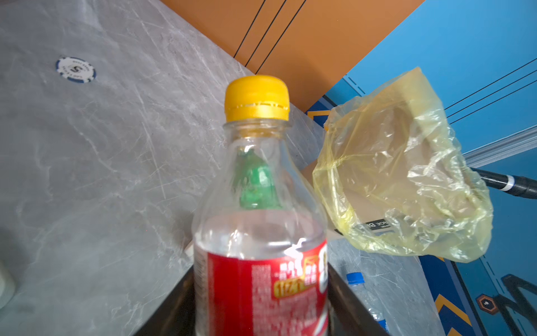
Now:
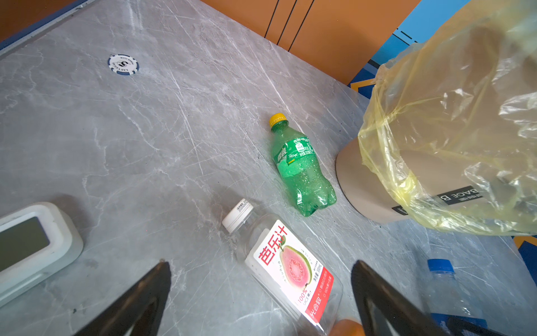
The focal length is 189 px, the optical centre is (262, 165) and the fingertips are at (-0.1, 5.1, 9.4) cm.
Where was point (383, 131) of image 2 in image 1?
[332, 172]
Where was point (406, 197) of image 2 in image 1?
[345, 226]
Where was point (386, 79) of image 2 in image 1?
[336, 128]
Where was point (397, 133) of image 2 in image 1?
[342, 175]
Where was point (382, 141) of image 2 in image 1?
[331, 181]
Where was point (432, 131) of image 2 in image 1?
[366, 177]
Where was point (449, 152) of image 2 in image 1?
[376, 196]
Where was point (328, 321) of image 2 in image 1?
out of view
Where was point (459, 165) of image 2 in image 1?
[382, 207]
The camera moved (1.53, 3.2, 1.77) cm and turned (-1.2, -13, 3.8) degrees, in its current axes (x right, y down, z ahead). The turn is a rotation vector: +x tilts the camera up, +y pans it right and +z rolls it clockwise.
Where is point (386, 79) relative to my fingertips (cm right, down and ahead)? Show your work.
Same point in image 1: (336, 128)
Lens distortion: small, but non-square pixels can throw off triangulation
Depth by eye ~ 23.4 cm
Right of the camera ~ 15.5 cm
Down from the camera ~ -9.9 cm
Offset = (right, down, depth) - fingertips = (15.5, -9.9, 23.4) - (-0.1, 5.1, 9.4) = (15.6, -15.0, 14.0) cm
Would the fingertips close on that exact spot? no
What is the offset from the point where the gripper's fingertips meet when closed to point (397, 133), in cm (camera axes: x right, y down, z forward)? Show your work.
Same point in image 1: (342, 175)
Lens distortion: small, but non-square pixels can throw off triangulation
Depth by eye ~ 21.1 cm
Right of the camera ~ 15.2 cm
Down from the camera ~ -3.3 cm
Offset = (right, down, depth) - fingertips = (15.2, -3.3, 21.1) - (-0.1, 5.1, 9.4) = (15.3, -8.4, 11.7) cm
Would the fingertips close on that exact spot? no
